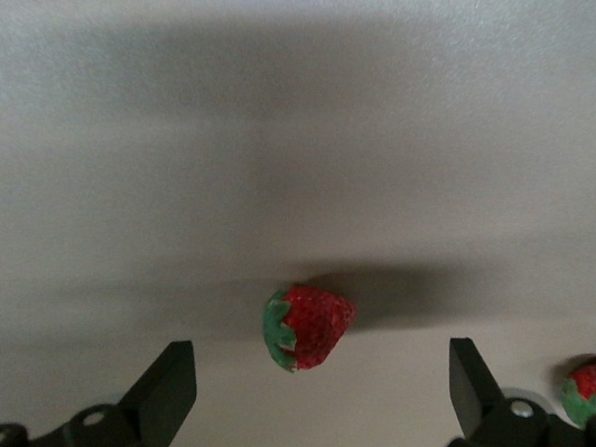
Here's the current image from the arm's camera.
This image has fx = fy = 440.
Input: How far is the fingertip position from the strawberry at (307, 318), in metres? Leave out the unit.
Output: 0.012
